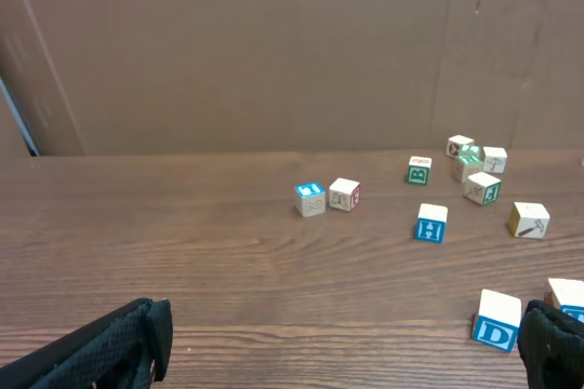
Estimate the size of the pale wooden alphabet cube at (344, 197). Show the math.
Actual size ≈ 4.1 cm
Edge pixels: (344, 178), (344, 210)
Size in pixels = 210 - 178 = 32 px
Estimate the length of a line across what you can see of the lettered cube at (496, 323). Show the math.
Actual size ≈ 4.2 cm
Edge pixels: (491, 346), (504, 294)
Size in pixels = √((504 - 491)² + (346 - 294)²) = 54 px
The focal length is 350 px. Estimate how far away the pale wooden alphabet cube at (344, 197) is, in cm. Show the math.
Depth = focal length · actual size / size in pixels = 350 · 4.1 / 32 = 44.8 cm
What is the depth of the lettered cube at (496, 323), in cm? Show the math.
Depth = focal length · actual size / size in pixels = 350 · 4.2 / 54 = 27.2 cm
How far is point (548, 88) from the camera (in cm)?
56.7
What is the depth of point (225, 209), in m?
0.458
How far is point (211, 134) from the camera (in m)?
0.633
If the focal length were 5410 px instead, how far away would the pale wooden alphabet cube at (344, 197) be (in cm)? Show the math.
Depth = focal length · actual size / size in pixels = 5410 · 4.1 / 32 = 693.2 cm
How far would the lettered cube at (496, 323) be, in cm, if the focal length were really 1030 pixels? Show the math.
Depth = focal length · actual size / size in pixels = 1030 · 4.2 / 54 = 80.1 cm
